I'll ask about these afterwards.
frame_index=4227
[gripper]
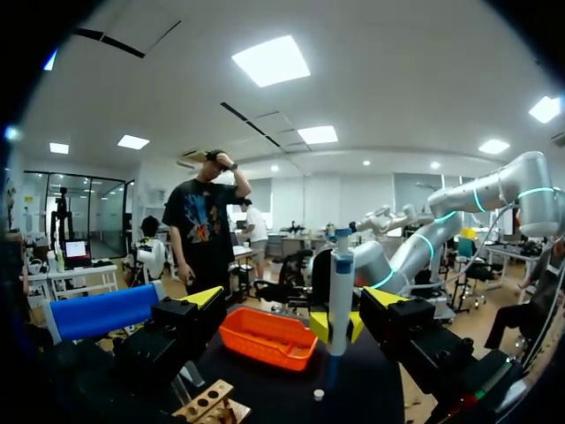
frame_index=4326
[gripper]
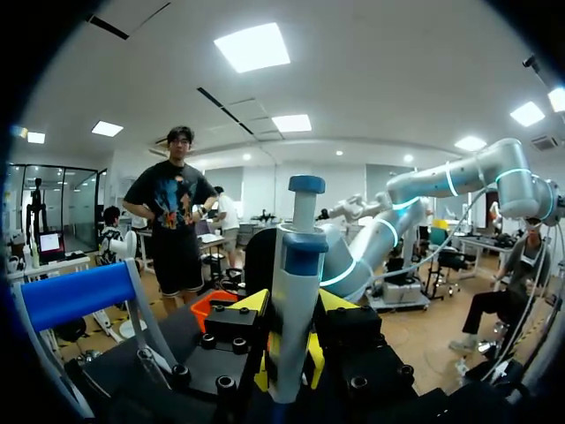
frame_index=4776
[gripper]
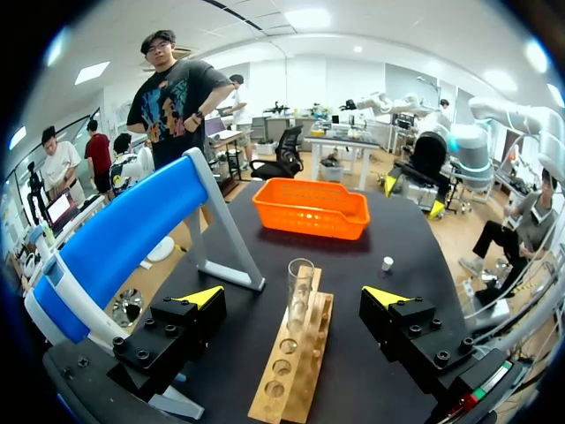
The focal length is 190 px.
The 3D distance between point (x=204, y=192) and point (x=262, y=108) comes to 538 cm.
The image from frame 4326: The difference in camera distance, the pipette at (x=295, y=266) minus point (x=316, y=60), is -128 cm.
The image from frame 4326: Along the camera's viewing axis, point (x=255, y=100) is 217 cm out.
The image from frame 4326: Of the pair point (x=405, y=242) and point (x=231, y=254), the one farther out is point (x=231, y=254).
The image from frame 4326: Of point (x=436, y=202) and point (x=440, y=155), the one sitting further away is point (x=436, y=202).
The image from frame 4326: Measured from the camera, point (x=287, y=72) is 160 cm away.
